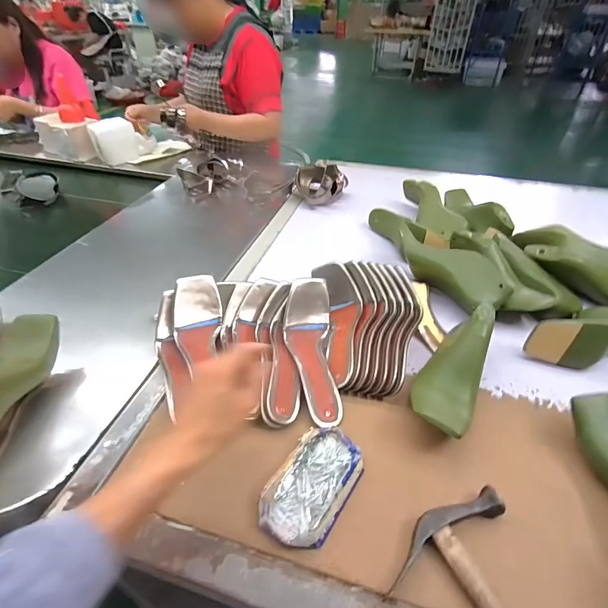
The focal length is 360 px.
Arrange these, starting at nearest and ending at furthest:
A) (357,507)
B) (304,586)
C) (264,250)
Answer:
(304,586) → (357,507) → (264,250)

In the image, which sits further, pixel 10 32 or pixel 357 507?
pixel 10 32

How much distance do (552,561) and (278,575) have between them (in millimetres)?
267

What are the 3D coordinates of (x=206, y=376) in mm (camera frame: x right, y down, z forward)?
(-94, 69, 347)

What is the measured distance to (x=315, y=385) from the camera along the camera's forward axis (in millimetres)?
502

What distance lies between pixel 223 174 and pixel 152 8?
61.9cm

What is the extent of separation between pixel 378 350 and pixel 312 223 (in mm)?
487

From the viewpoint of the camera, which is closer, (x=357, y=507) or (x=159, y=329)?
(x=357, y=507)

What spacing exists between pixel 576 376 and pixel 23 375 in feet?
2.618

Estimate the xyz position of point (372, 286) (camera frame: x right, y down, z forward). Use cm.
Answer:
(11.5, -3.0, 60.8)

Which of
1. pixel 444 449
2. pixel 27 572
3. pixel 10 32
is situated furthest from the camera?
pixel 10 32

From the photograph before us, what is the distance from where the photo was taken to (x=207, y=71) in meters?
1.295

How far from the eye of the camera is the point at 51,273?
0.788 m

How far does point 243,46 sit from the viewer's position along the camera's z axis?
1.163 m

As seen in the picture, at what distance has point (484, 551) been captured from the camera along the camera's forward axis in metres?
0.361

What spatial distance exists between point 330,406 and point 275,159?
1.266m

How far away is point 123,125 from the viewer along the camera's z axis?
1203 mm

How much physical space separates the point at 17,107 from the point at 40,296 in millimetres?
1306

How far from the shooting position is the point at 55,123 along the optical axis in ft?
3.948

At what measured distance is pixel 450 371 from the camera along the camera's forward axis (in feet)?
1.594

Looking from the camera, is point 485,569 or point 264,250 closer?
point 485,569

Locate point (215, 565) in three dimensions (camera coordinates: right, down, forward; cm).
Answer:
(-8.8, 25.8, 35.8)

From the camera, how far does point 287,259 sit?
2.633 ft
